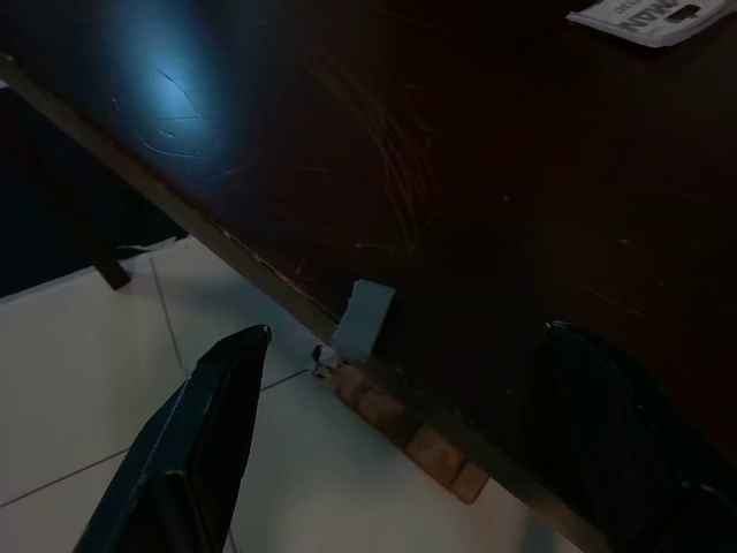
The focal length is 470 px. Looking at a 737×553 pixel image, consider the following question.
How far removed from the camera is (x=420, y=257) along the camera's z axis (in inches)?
5.06

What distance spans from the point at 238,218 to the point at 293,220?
0.017m

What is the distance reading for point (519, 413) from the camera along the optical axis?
0.331 feet

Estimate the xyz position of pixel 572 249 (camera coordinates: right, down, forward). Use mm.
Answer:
(58, -6, 129)

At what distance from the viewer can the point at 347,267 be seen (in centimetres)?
12.7

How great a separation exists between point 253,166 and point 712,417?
0.142 metres

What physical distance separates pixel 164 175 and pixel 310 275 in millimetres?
68

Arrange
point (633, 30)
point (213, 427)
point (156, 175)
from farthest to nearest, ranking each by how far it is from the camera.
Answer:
1. point (633, 30)
2. point (156, 175)
3. point (213, 427)

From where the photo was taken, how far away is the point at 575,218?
136 millimetres

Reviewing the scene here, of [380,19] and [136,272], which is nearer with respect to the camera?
[380,19]

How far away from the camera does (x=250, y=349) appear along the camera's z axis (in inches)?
3.95

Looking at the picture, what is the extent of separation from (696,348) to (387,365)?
0.244 ft

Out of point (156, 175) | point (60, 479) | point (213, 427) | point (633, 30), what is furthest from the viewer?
point (60, 479)

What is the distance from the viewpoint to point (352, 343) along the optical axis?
106mm

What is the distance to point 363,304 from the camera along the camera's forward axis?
4.41 inches

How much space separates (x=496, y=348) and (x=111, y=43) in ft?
0.696

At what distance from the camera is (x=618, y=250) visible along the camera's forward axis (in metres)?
0.128

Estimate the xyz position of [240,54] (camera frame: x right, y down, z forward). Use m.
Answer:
(-0.054, -0.093, 0.198)

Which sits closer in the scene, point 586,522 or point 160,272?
point 586,522

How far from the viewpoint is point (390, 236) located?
0.440 feet

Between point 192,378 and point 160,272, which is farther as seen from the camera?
point 160,272

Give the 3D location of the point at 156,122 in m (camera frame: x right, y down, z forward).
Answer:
(-0.078, -0.055, 0.170)

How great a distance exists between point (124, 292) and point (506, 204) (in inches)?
41.09
